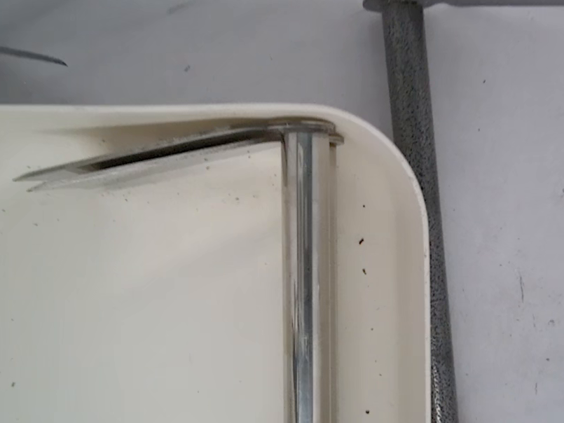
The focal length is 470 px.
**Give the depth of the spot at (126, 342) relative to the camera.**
287 millimetres

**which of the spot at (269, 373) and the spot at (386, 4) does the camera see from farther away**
the spot at (269, 373)

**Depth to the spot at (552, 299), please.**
256 millimetres

